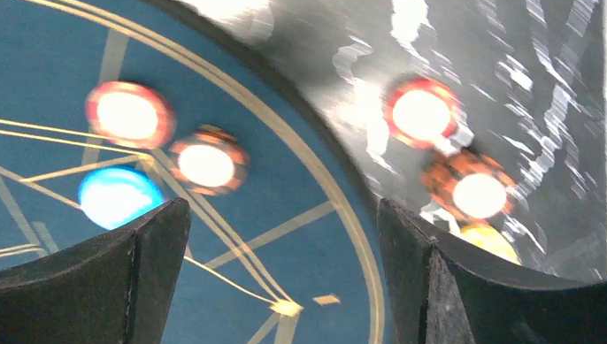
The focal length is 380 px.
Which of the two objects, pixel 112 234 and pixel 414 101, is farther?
pixel 414 101

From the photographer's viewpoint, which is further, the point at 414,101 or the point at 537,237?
the point at 537,237

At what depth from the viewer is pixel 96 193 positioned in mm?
248

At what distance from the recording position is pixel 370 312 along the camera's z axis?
0.309 m

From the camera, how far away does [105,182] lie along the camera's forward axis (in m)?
0.245

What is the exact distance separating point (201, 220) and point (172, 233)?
0.140m

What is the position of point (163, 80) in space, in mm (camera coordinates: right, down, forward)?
(-83, -54, 223)

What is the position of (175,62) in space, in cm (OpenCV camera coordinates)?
(-7.4, -6.3, 21.9)

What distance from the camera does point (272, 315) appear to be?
12.09 inches

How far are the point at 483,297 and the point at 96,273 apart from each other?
0.253ft

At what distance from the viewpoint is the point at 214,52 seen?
0.713 ft

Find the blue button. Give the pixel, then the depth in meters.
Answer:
(116,195), 0.249 meters

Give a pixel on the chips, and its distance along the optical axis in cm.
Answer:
[207, 164], 23.3 cm

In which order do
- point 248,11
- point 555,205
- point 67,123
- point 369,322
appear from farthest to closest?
1. point 369,322
2. point 555,205
3. point 67,123
4. point 248,11

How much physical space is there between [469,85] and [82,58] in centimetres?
23.0

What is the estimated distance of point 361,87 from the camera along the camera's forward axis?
0.765 feet

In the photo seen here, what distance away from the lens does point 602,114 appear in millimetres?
245

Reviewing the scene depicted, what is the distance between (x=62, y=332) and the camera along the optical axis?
71 millimetres

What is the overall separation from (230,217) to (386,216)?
0.152m
